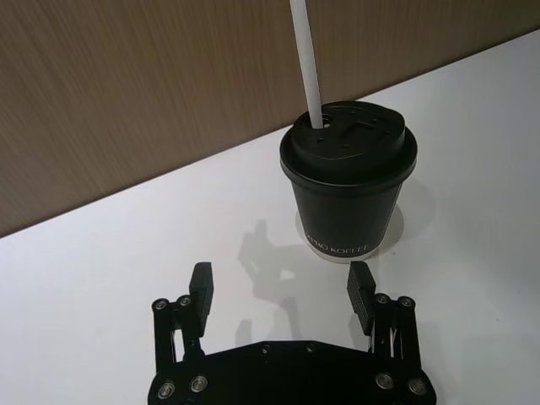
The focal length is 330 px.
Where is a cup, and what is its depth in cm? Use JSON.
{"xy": [348, 168], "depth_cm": 20.2}
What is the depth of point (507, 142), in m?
0.353
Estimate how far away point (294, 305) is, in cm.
25.0
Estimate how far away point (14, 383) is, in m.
0.234
